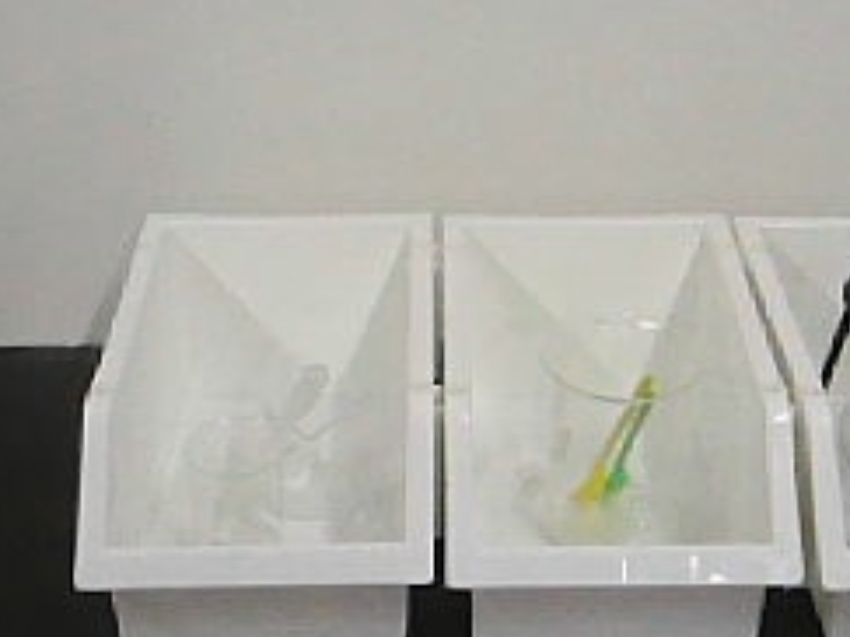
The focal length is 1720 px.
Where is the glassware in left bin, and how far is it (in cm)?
(274, 477), 88.0 cm
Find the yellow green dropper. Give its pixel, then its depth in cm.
(606, 481), 86.0 cm
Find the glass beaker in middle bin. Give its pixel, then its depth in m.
(610, 404), 0.943 m
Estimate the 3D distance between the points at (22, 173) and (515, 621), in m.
0.396
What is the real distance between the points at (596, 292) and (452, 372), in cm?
16.1
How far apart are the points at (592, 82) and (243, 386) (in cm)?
25.8
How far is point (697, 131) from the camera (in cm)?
97.3
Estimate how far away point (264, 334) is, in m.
0.943
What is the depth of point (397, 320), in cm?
94.3
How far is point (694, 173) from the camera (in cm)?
98.5
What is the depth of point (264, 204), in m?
0.983
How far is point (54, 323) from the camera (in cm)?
101.1
